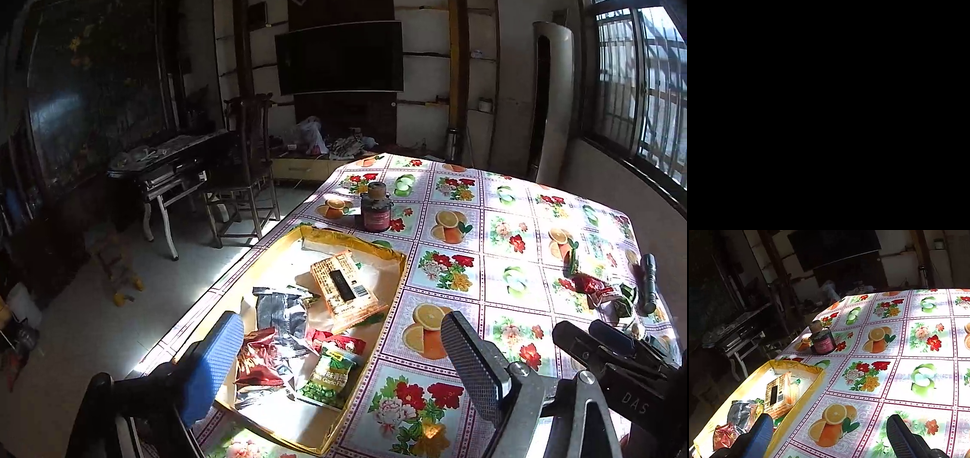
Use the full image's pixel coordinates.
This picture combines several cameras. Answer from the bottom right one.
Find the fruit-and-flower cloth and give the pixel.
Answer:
(920,347)

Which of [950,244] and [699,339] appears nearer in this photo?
[950,244]

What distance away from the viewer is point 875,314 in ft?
1.717

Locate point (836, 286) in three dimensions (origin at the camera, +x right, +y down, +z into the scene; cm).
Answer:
(9.9, -87.8, 265.5)

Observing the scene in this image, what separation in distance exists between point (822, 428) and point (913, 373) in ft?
0.634

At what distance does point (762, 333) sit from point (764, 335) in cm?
3.6

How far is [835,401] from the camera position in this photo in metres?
0.321

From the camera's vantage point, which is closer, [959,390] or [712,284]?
[959,390]

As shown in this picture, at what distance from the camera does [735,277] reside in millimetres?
3108

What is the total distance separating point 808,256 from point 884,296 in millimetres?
2328

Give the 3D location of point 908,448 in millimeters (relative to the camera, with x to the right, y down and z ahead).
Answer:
(39, 50, 71)

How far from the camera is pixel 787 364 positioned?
0.435m

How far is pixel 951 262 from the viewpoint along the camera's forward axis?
1583 mm

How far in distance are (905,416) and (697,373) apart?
301.7 centimetres

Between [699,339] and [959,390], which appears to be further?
[699,339]

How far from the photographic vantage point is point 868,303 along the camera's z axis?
0.591m

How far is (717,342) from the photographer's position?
1565 mm

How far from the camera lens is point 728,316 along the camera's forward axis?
118.20 inches
